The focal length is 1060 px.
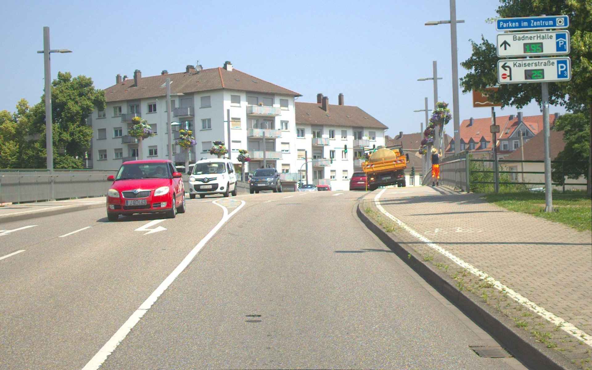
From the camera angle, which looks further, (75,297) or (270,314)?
(75,297)

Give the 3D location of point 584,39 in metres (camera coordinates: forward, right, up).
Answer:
(24.74, 6.79, 3.30)

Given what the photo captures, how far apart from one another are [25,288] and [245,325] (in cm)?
395

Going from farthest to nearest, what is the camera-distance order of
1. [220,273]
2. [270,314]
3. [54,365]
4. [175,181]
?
[175,181] > [220,273] > [270,314] > [54,365]

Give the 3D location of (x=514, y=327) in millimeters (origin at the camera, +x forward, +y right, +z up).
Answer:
(9097, 1895, -1249)

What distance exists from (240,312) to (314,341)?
178cm

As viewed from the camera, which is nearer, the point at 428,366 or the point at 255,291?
the point at 428,366

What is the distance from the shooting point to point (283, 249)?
1751 centimetres

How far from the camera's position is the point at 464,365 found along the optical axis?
818 cm

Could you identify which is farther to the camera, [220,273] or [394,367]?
[220,273]

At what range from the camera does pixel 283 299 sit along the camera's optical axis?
11.7 m

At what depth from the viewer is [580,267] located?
1282 cm

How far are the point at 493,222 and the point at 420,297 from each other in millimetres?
9073

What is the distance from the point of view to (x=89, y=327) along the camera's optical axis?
977cm

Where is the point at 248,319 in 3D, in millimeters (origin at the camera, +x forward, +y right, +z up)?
(10291, -448, -1341)

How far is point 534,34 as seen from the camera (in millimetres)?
27418

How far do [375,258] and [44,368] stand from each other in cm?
885

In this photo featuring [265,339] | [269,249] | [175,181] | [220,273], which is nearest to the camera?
[265,339]

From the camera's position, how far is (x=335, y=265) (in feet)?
50.0

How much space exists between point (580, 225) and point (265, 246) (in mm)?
5508

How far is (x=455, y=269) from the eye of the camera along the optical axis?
13005 mm

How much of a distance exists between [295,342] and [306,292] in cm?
324

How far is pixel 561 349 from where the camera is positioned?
793 cm
